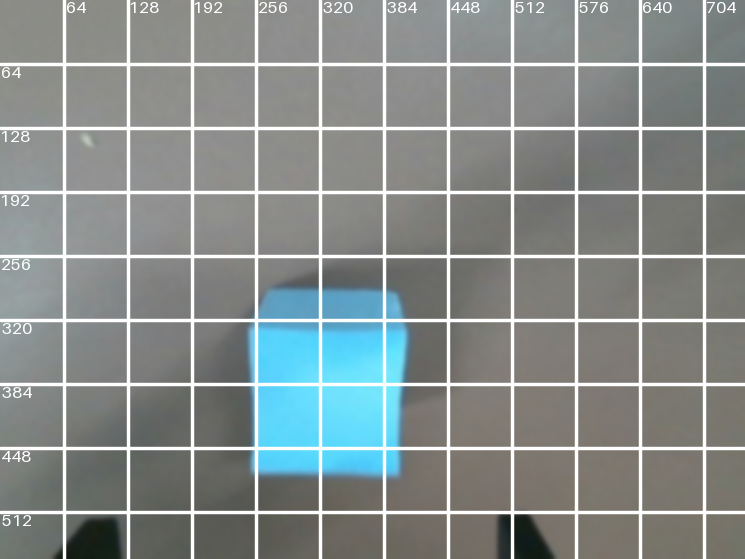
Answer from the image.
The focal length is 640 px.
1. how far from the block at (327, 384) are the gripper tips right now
0.059 m
